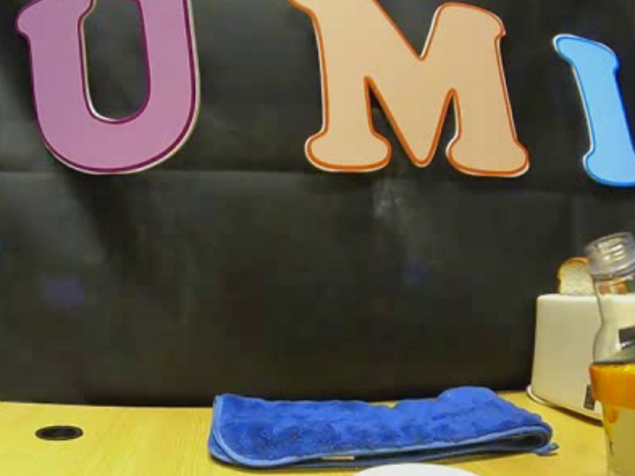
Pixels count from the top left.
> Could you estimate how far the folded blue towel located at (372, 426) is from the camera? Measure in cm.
43.9 cm.
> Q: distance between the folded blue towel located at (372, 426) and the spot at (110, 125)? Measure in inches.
19.1 in.
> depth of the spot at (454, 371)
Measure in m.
0.692 m.
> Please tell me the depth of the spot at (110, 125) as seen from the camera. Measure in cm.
58.3 cm.
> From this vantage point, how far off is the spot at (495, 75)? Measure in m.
0.694 m.
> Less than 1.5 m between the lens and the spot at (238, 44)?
Yes.
